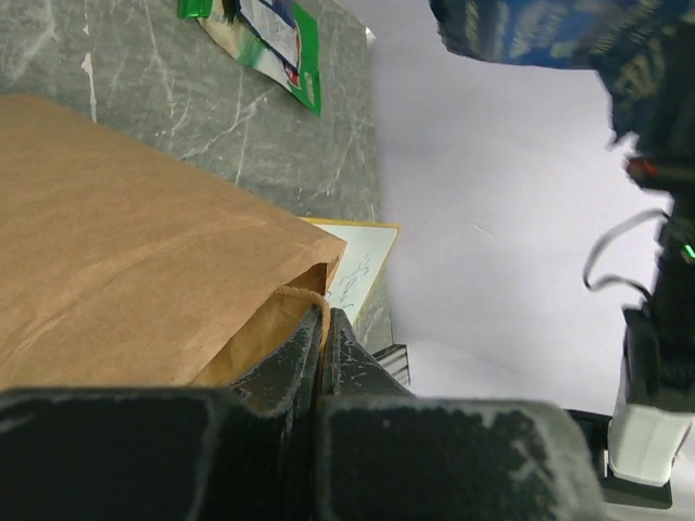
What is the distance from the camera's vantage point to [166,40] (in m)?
0.508

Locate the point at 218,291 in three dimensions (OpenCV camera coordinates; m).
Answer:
(-0.051, 0.011, 0.169)

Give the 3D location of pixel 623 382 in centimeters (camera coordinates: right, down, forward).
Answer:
(24.7, 10.6, 37.4)

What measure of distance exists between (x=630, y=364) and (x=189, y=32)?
60.8cm

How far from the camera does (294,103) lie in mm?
705

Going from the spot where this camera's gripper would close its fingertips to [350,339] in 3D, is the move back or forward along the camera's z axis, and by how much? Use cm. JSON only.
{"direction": "back", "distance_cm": 4.2}

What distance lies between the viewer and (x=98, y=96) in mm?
437

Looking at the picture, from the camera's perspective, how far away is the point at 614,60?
0.311 metres

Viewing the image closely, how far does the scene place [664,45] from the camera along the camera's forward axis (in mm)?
279

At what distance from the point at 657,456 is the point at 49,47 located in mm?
701

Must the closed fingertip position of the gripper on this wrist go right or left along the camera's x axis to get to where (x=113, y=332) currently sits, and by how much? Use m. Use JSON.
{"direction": "left", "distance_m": 0.085}

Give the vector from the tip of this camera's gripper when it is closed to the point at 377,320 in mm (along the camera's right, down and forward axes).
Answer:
(63, 102, 745)

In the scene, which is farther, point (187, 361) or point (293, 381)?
point (187, 361)

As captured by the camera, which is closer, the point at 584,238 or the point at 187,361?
the point at 187,361

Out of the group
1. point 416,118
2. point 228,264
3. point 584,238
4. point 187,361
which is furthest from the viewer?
point 416,118

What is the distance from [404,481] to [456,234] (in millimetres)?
898

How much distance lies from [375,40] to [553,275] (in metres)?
0.648

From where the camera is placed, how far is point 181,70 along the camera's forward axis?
0.525 meters

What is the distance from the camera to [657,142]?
11.30 inches

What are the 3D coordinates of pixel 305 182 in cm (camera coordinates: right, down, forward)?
(-6.9, -13.6, 71.8)

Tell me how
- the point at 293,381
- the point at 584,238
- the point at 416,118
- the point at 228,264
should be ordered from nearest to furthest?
the point at 293,381
the point at 228,264
the point at 584,238
the point at 416,118

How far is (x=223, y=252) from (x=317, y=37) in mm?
699

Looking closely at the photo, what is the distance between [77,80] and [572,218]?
775mm

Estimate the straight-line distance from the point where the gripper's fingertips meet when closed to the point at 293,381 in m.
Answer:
0.068

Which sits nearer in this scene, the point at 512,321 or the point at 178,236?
the point at 178,236

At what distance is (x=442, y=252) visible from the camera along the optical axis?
916 mm

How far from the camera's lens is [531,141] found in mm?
801
